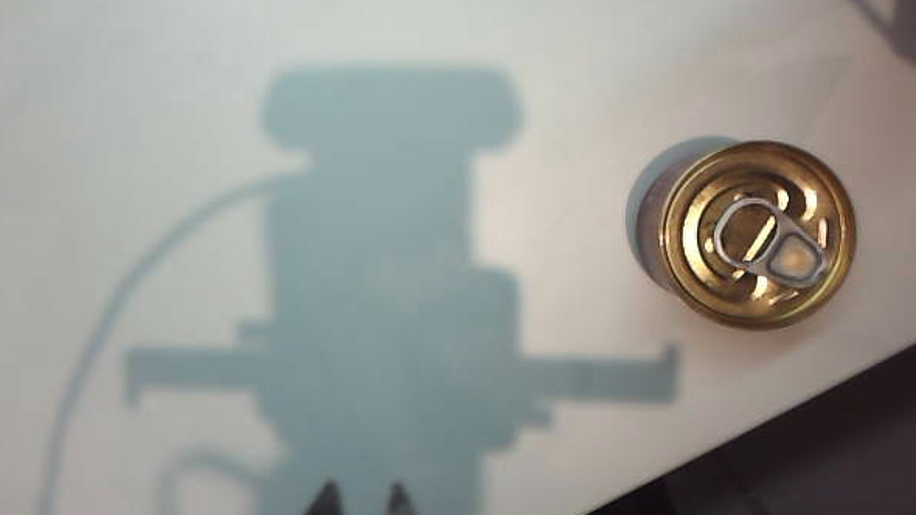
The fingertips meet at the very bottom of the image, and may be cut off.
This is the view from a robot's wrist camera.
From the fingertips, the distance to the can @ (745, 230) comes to 15 cm.
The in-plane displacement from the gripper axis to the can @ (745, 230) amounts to 10 cm right and 2 cm down.
